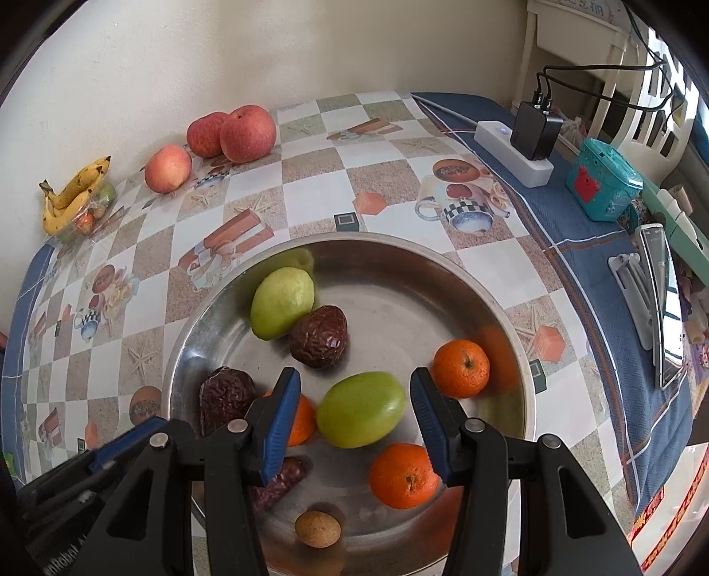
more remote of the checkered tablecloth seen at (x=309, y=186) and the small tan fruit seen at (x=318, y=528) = The checkered tablecloth
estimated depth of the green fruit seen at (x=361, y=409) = 5 in
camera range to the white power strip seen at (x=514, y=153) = 9 in
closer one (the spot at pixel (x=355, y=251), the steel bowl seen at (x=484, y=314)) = The steel bowl seen at (x=484, y=314)
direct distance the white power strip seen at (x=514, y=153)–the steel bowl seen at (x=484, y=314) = 9 in
